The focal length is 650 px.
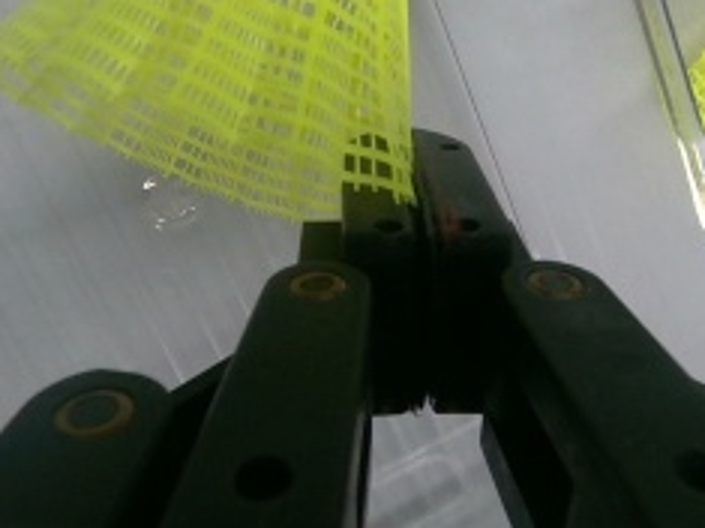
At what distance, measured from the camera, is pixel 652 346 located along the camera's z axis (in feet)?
0.228

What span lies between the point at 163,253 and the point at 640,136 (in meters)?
0.128

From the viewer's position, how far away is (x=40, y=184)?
0.144 metres

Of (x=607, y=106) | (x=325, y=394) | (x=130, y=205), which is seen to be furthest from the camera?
(x=607, y=106)

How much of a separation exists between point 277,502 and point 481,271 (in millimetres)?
46

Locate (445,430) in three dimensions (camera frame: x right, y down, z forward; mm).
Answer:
(25, 45, 177)

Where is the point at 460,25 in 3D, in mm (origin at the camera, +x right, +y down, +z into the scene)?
(27, -59, 157)

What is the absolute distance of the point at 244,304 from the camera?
0.522 ft

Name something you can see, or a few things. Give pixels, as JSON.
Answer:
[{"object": "shuttlecock", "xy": [229, 34]}]

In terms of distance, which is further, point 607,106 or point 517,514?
point 607,106

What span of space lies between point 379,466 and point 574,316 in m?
0.112

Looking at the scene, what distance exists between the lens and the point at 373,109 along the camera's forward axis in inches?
4.20

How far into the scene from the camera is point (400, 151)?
108mm

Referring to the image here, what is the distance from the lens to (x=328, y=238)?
0.100 meters

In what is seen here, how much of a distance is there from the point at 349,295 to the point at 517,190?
101 mm

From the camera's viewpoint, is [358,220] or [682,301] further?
[682,301]

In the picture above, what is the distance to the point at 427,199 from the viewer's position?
99mm

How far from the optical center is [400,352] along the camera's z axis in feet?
0.302
